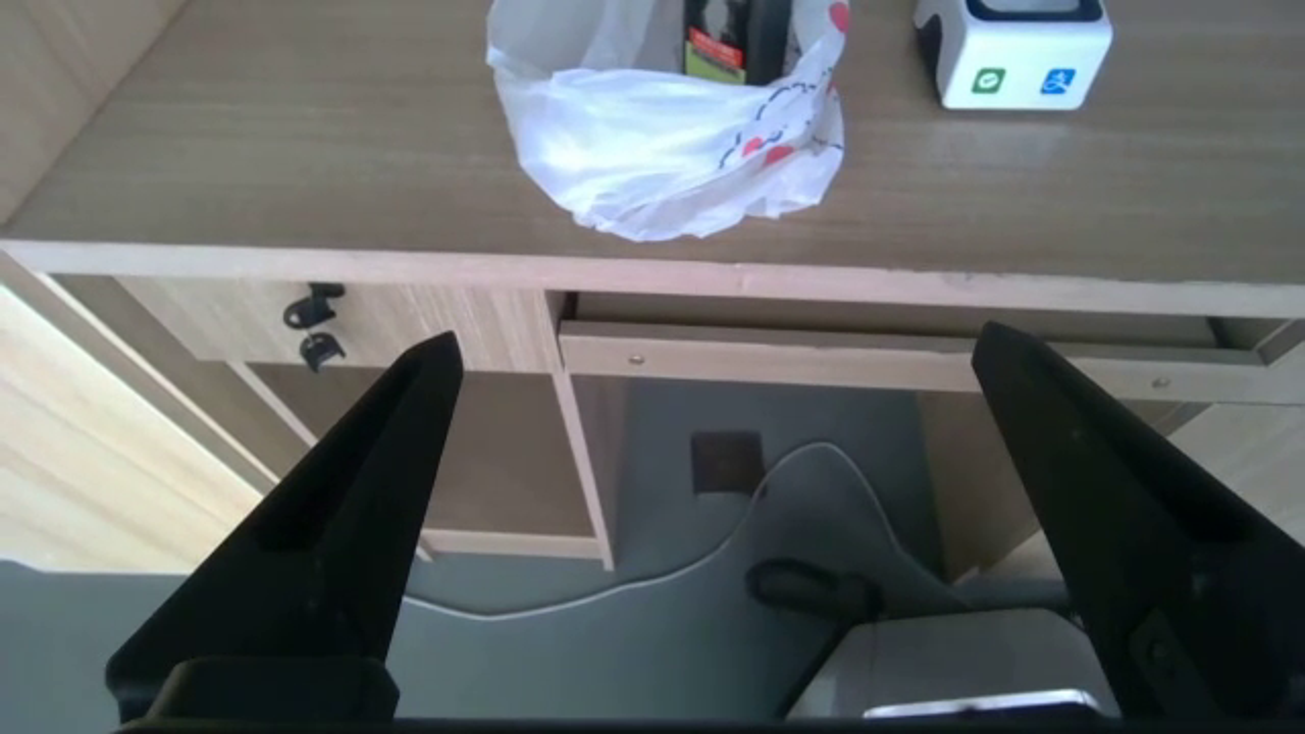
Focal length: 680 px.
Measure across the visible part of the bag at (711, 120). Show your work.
True size ≈ 19.4 cm
Edge pixels: (508, 120), (841, 120)
Apparent size = 841 - 508 = 333 px
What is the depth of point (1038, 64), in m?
0.432
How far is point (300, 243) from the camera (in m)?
0.394
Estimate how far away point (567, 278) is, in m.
0.398
